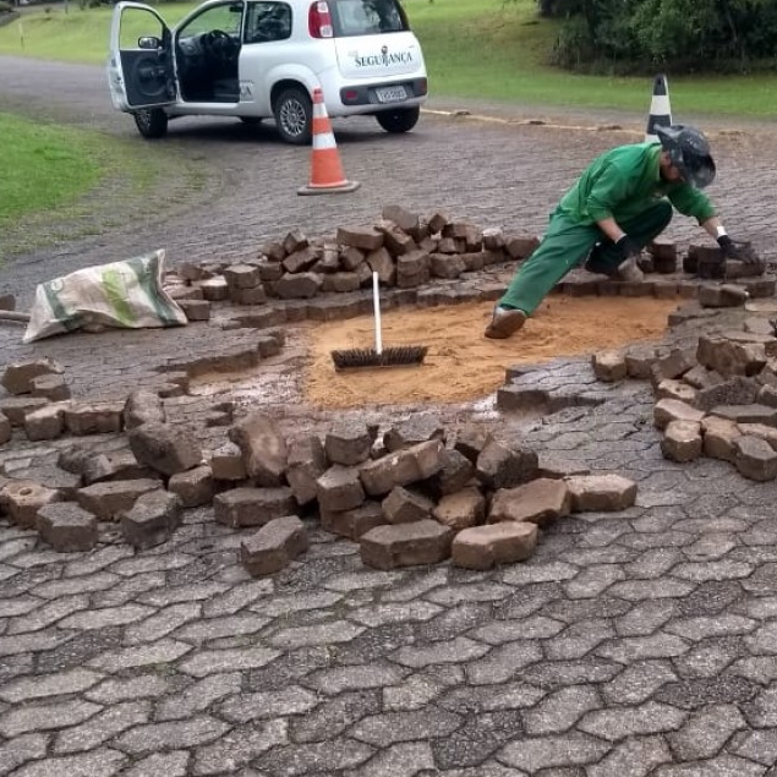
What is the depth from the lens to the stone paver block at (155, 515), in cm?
477.7
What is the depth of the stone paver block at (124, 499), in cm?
493.4
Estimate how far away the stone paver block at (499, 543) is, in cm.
443.8
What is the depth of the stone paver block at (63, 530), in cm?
475.4
